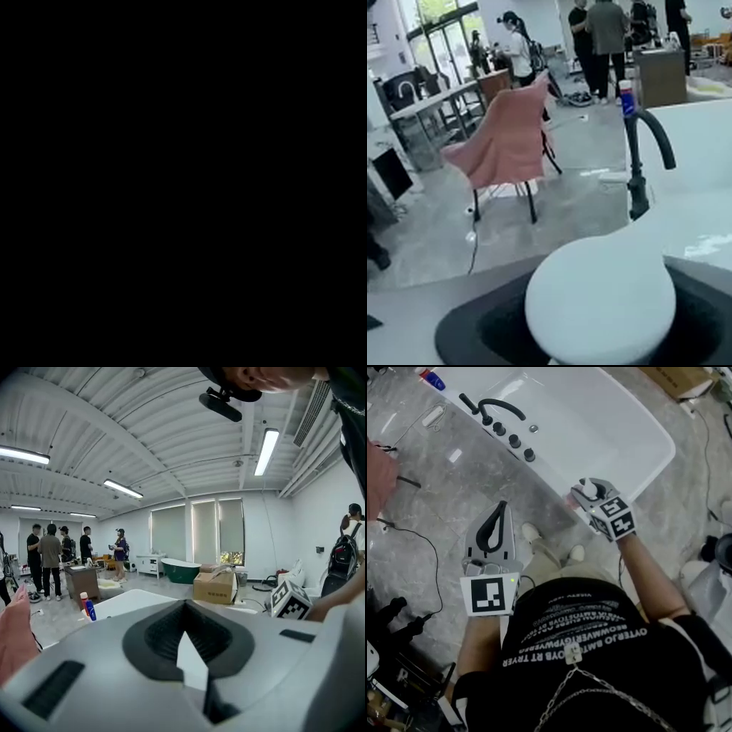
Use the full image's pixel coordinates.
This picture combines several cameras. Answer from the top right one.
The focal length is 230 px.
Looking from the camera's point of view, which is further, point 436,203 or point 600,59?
point 600,59

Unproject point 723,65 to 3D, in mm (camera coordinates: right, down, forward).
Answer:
(3738, -2499, 3574)

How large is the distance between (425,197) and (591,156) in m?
1.750

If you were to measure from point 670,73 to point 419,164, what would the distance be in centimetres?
333.4

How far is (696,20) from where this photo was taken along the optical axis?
161.10 inches

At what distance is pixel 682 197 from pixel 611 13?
2.476 meters

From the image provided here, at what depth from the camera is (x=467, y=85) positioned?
3.517m

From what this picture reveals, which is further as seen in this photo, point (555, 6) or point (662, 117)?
point (555, 6)

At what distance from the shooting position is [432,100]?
290.3 centimetres

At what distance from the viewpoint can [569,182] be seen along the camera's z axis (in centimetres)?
188.5

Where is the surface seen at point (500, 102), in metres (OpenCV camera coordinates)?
(-0.261, -0.403, 1.145)

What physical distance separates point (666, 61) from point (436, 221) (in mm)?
2575

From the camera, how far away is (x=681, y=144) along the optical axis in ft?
3.647

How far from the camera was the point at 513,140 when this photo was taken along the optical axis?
136.0 centimetres

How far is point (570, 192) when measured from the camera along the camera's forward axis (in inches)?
69.07

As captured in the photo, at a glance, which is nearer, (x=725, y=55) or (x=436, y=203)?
(x=436, y=203)

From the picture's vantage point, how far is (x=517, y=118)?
1.278 meters
